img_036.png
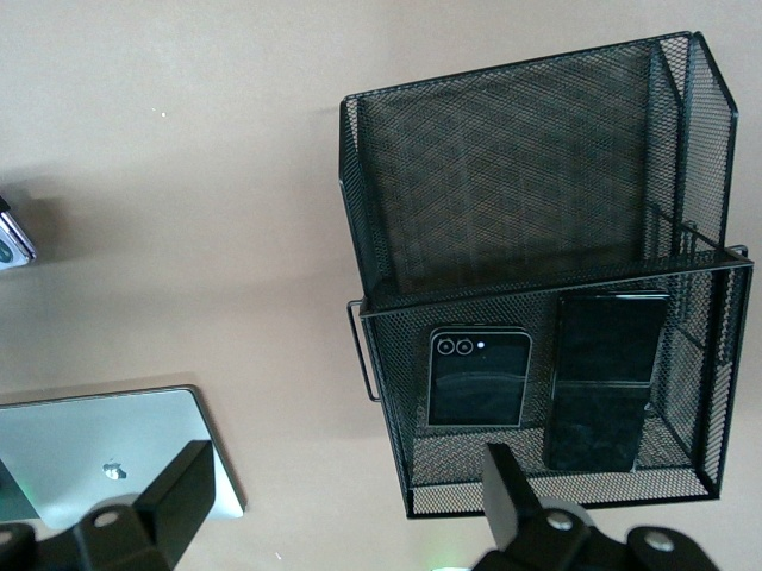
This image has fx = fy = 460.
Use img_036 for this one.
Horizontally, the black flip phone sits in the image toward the right.
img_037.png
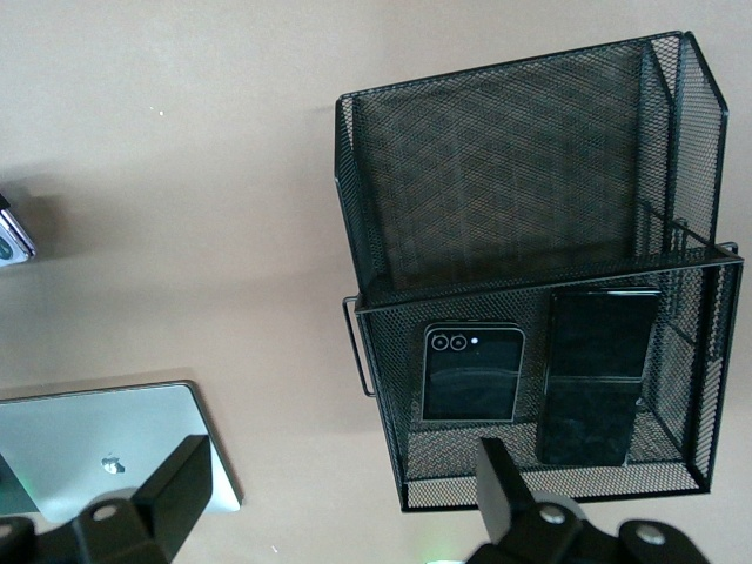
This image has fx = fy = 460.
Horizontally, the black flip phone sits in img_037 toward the right.
